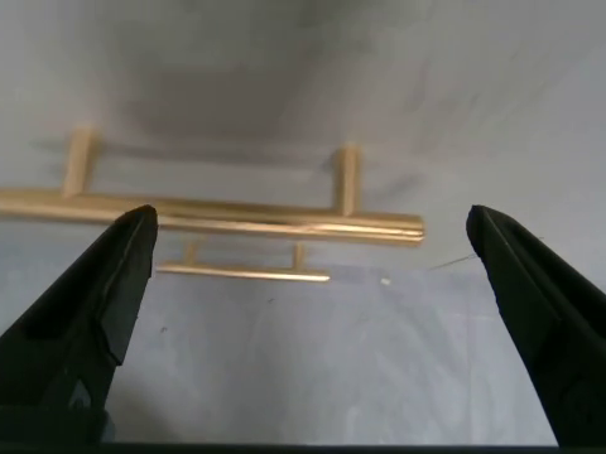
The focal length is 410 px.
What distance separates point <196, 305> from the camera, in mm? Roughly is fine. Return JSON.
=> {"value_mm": 559}
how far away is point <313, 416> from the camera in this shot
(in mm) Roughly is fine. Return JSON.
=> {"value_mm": 544}
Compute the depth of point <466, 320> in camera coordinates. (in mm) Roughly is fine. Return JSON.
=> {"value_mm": 580}
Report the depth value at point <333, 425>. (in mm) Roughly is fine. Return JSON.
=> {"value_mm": 543}
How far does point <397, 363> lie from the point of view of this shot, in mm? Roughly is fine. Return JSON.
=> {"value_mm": 561}
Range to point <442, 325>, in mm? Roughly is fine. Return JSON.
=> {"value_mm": 575}
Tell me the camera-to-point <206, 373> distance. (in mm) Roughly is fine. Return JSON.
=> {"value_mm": 544}
